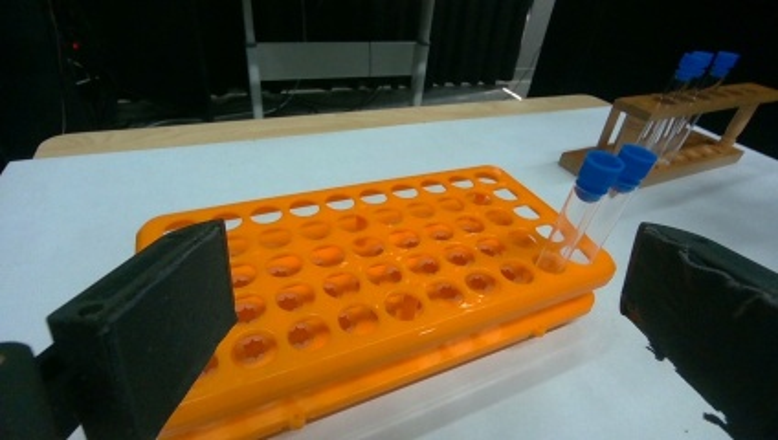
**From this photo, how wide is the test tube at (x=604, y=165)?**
approximately 1.4 cm

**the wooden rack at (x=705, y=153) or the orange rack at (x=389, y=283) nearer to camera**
the orange rack

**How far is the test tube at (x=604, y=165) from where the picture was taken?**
approximately 17.4 cm

